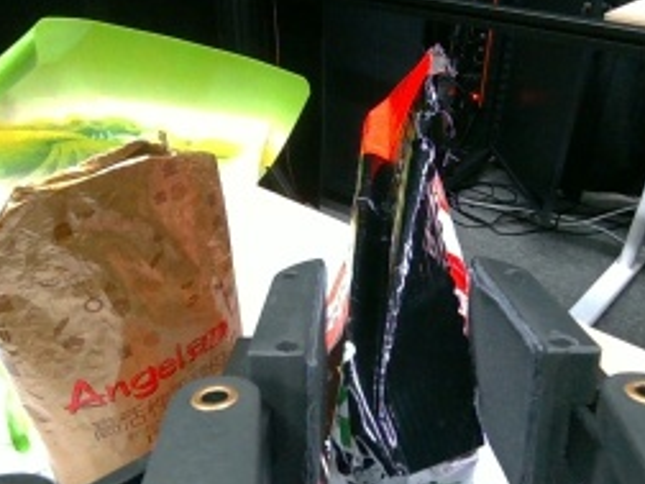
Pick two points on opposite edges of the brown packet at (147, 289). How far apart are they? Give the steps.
Real span: about 8.3 cm
Opposite edges: (4, 358), (228, 252)
Span in the image = sqrt((228 - 4)^2 + (358 - 252)^2) = 248 px
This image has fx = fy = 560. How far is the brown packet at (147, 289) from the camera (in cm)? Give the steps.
Distance = focal length * real span / span in the image = 560 * 8.3 / 248 = 18.7 cm
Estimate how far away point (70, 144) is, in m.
0.24
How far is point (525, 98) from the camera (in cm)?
173.4
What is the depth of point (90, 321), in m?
0.18
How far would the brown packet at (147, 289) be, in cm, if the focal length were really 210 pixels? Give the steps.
Distance = focal length * real span / span in the image = 210 * 8.3 / 248 = 7.0 cm
